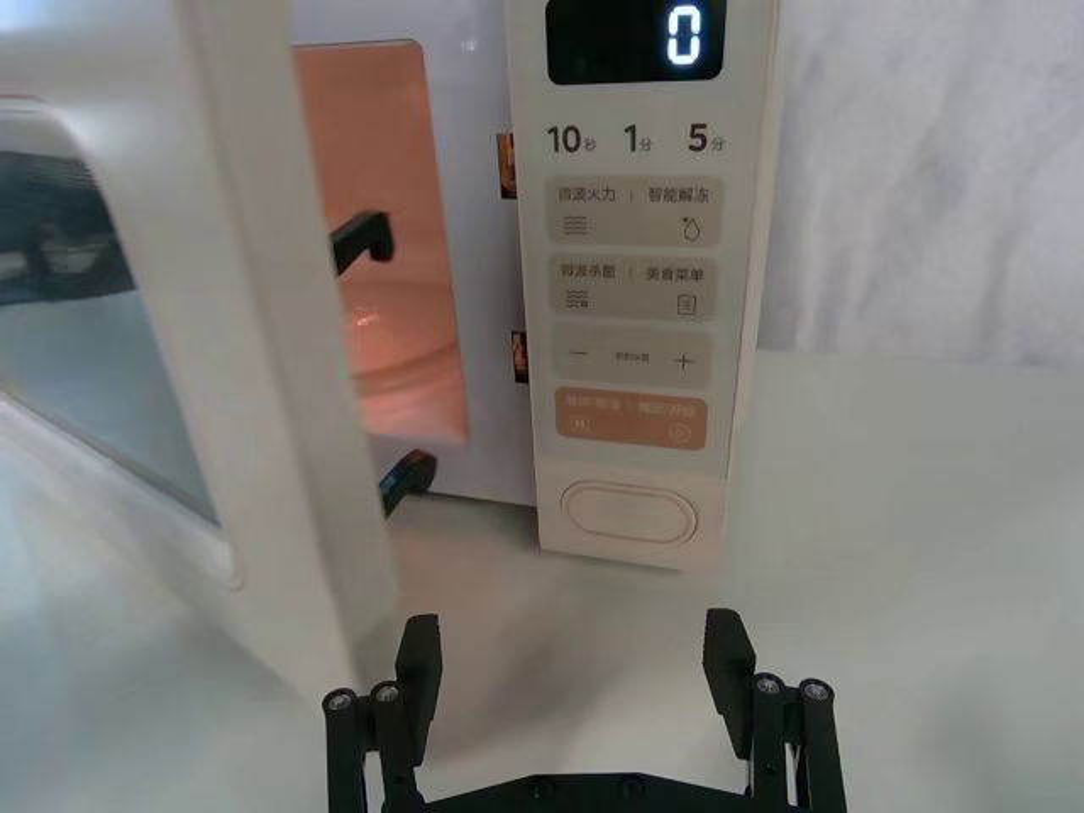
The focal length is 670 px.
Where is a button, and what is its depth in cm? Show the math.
Pixel: (603, 508)
Opposite edges: (563, 503), (696, 522)
Span in pixels = sqrt((696 - 563)**2 + (522 - 503)**2) = 134 px
Actual span ~ 5.6 cm
Depth = focal length * actual span / span in pixels = 670 * 5.6 / 134 = 28.0 cm
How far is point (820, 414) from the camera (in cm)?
42.0
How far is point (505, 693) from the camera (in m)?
0.256
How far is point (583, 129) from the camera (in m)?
0.211
